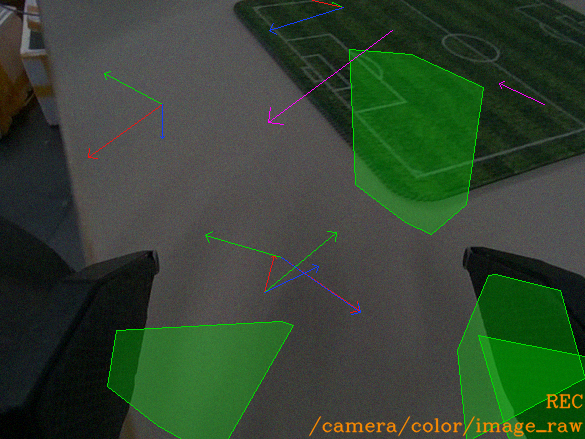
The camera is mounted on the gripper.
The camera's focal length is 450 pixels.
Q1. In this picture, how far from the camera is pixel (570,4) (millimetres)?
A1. 349 mm.

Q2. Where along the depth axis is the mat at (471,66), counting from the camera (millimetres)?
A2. Roughly 266 mm from the viewpoint.

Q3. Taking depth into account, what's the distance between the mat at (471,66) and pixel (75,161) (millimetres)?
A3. roughly 219 mm

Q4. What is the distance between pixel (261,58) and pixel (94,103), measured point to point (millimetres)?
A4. It's about 94 mm.

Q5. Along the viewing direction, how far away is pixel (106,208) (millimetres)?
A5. Estimated at 167 mm.

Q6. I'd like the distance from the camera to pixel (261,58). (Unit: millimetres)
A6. Estimated at 259 mm.

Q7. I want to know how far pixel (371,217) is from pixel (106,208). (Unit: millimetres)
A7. Roughly 99 mm.

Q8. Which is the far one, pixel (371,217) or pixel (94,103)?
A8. Pixel (94,103) is further.

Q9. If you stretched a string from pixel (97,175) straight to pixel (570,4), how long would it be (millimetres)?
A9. It's about 367 mm.

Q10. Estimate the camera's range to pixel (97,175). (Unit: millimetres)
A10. Estimated at 179 mm.

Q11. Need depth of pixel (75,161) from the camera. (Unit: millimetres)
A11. I'd say 184 mm.

